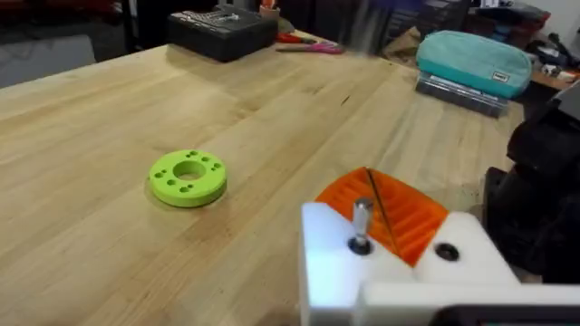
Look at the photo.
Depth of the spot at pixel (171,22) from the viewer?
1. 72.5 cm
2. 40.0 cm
1
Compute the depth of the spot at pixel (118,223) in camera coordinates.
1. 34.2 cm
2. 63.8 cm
1
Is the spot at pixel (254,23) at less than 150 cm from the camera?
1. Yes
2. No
1
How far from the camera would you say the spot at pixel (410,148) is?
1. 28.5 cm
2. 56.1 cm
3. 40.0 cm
2
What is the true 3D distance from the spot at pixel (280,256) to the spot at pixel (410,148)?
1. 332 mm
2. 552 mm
1
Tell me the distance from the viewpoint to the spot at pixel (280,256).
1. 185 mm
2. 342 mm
2
